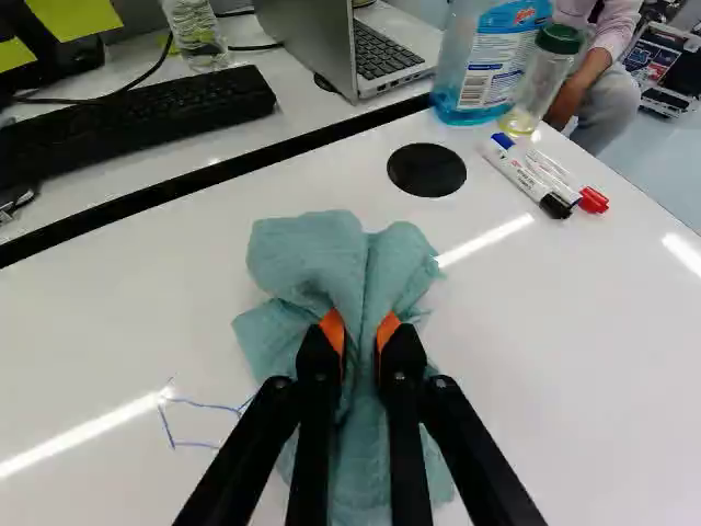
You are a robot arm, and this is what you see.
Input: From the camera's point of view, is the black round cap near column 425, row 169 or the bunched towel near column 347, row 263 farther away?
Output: The black round cap.
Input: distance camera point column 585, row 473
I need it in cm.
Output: 16.5 cm.
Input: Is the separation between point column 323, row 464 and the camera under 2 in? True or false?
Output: False.
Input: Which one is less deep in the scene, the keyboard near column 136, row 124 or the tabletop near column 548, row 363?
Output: The tabletop.
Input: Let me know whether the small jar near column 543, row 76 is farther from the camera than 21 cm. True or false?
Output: True.
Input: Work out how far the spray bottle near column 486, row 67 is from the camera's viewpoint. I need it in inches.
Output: 10.9 in.
